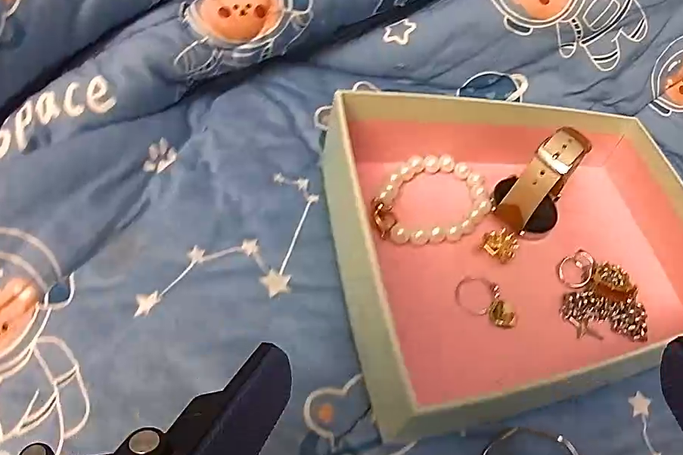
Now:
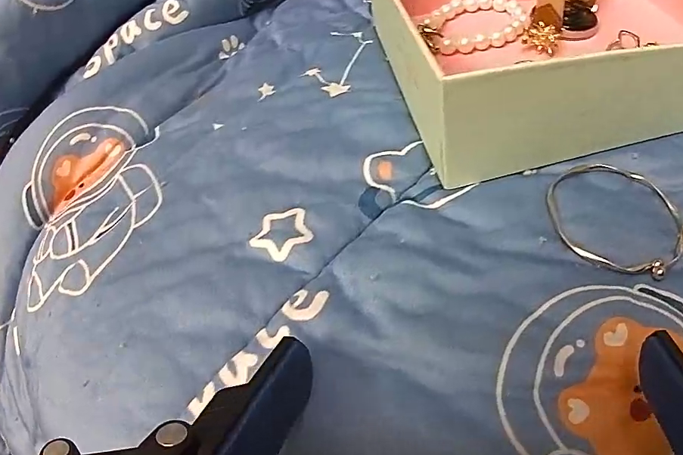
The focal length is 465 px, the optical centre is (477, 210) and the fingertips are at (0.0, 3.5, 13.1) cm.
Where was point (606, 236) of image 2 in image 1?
out of view
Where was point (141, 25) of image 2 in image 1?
[61, 105]
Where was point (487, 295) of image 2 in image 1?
out of view
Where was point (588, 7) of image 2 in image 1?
[554, 202]
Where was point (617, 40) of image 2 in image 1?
[572, 256]
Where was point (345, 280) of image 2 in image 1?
out of view
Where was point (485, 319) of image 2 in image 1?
out of view
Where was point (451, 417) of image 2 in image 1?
out of view
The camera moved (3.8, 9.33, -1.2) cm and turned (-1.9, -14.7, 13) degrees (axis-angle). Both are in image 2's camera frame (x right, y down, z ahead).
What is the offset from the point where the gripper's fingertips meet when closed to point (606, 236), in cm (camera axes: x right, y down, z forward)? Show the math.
Match in image 1: out of view, so can't triangulate
Estimated depth ≈ 16.1 cm
Right of the camera = (x − centre x) × depth ÷ focal length = (606 − 477) × 16.1 ÷ 465 = 4.5 cm
Down from the camera = (y − centre y) × depth ÷ focal length = (236 − 210) × 16.1 ÷ 465 = 0.9 cm
Offset = (right, down, depth) − fingertips = (4.5, 0.9, 16.1) − (0.0, 3.5, 13.1) = (4.5, -2.6, 3.0) cm
Is that point where the fingertips would close? no
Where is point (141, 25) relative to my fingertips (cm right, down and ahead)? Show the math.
Match in image 1: (61, 105)
Lens distortion: too large to triangulate
Estimated depth ≈ 20.2 cm
Right of the camera ≈ -19.5 cm
Down from the camera ≈ -10.8 cm
Offset = (right, down, depth) − fingertips = (-19.5, -10.8, 20.2) − (0.0, 3.5, 13.1) = (-19.5, -14.3, 7.1) cm
Is that point where the fingertips would close? no
